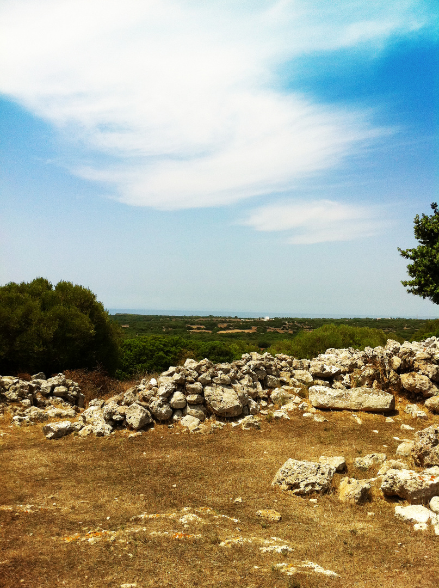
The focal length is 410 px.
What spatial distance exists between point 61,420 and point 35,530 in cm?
712

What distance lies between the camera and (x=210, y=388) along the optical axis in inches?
514

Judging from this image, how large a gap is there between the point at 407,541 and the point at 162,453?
19.7 feet

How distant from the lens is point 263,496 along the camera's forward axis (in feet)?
24.8

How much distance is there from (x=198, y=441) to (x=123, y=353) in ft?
40.2

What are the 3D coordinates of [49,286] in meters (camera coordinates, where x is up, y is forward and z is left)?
(0.33, 18.70, 7.72)

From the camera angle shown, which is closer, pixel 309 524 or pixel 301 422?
pixel 309 524

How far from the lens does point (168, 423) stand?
12.5 meters

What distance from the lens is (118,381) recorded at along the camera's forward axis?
1769 cm

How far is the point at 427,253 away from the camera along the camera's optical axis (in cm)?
2211

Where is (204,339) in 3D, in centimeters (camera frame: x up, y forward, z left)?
(-588, 5319, 197)

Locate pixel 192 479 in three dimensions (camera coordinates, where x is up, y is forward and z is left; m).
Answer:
(-3.81, 8.45, 0.56)

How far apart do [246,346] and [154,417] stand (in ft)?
71.6

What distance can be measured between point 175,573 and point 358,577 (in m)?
2.19

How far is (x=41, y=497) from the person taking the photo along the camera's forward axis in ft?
24.6

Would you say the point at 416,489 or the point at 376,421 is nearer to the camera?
the point at 416,489

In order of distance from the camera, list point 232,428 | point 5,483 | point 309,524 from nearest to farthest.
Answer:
1. point 309,524
2. point 5,483
3. point 232,428

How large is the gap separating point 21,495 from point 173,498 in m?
2.84

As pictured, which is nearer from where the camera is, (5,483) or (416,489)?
(416,489)

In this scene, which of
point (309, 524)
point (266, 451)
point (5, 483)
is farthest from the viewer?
point (266, 451)

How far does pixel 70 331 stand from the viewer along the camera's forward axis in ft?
54.3

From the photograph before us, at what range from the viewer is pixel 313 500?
7.29 m

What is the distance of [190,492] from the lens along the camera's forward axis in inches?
305
